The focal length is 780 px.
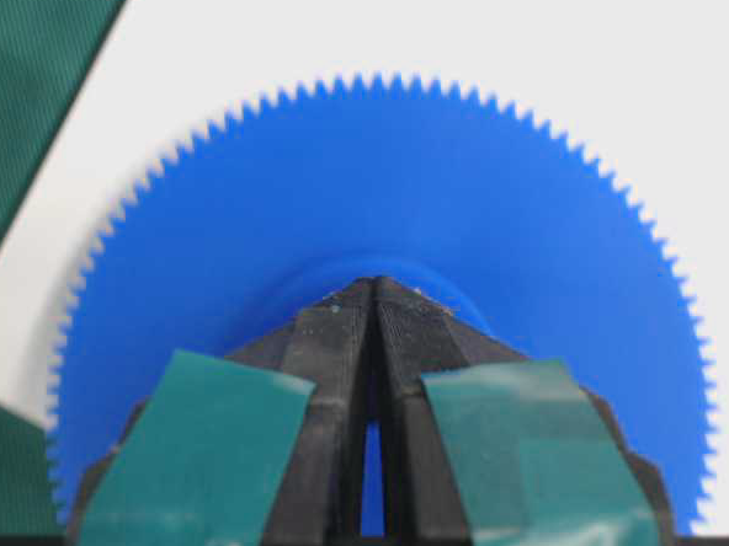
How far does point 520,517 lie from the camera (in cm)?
6.6

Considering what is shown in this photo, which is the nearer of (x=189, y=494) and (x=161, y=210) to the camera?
(x=189, y=494)

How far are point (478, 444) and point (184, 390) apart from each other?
3.2cm

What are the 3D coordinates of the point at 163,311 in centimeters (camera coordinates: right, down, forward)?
(-4.5, 0.9, 17.6)

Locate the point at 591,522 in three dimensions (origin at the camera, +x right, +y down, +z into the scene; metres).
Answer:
(0.019, 0.021, 0.065)

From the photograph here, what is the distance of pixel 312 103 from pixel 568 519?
0.431ft

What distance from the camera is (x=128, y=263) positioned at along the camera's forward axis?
6.50 inches

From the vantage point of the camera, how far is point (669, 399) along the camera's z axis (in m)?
0.172

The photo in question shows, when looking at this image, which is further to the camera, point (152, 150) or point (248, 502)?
point (152, 150)

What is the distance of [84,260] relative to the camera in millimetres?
183

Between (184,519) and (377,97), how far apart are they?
13.1 cm

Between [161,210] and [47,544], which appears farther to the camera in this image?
[161,210]

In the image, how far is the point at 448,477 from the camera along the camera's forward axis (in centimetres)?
7.3

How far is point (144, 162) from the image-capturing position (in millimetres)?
185

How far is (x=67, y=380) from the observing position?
176 mm

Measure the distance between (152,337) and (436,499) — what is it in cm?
11.9

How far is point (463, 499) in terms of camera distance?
0.069m

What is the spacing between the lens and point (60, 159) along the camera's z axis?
0.605 ft

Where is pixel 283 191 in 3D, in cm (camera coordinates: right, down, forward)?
(-1.8, -1.9, 17.7)

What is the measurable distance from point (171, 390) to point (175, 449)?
1.1 centimetres

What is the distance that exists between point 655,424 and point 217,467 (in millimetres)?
128
